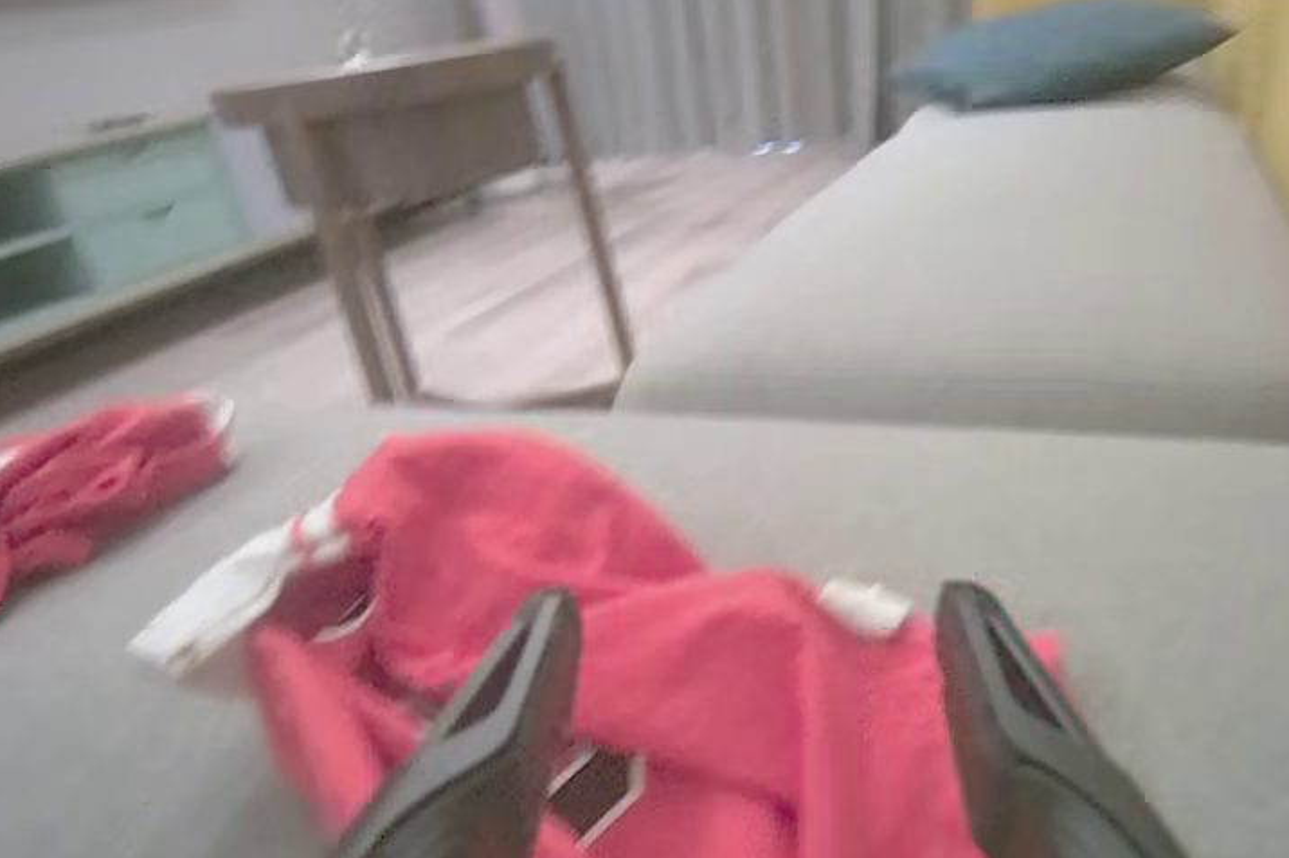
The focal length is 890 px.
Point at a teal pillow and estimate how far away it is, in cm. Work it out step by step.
Location: (1073, 51)
Edge pixels: (907, 89), (1212, 18)
Size in the image = √((1212 − 907)² + (89 − 18)²) = 313 px
Real size ≈ 53.5 cm
Depth = focal length × real size ÷ size in the image = 890 × 53.5 ÷ 313 = 152.1 cm
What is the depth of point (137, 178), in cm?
209.8
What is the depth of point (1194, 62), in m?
1.684
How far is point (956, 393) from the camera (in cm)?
63.4
